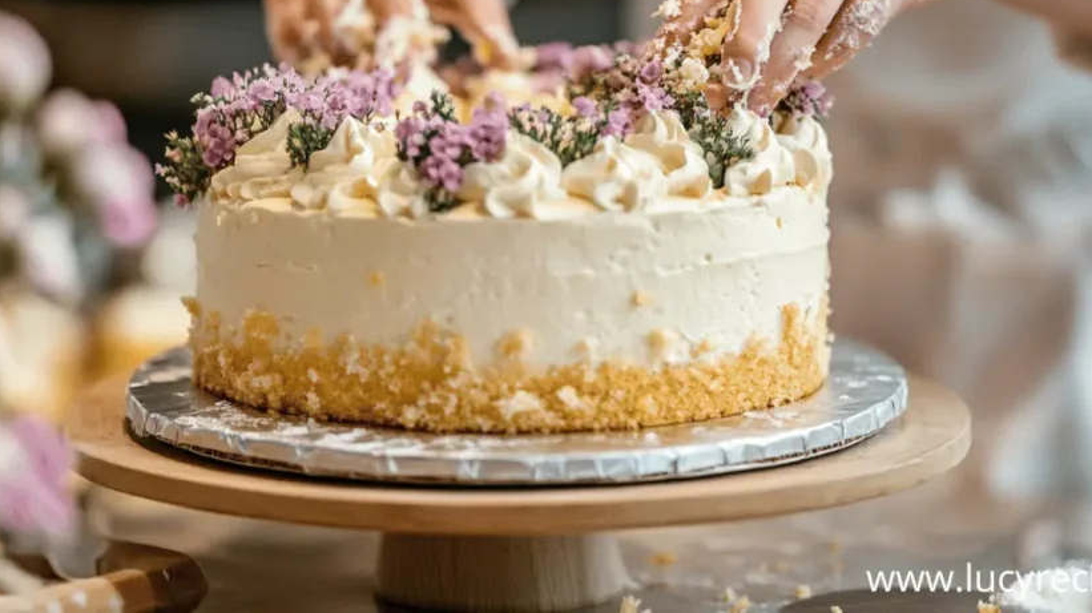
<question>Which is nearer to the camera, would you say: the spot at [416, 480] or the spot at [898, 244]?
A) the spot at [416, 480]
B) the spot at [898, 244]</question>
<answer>A)</answer>
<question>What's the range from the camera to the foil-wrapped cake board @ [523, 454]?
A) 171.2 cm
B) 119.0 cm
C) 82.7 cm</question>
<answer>C)</answer>
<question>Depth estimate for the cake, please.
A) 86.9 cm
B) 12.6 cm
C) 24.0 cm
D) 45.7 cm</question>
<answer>A)</answer>
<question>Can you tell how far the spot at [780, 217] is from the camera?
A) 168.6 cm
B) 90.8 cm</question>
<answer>B)</answer>
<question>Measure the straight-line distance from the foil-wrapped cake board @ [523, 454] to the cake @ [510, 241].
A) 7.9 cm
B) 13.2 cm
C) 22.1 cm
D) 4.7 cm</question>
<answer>A)</answer>
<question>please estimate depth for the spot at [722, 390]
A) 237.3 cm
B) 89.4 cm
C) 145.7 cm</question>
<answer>B)</answer>
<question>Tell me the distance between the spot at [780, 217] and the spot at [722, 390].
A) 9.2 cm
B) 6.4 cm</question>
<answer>B)</answer>
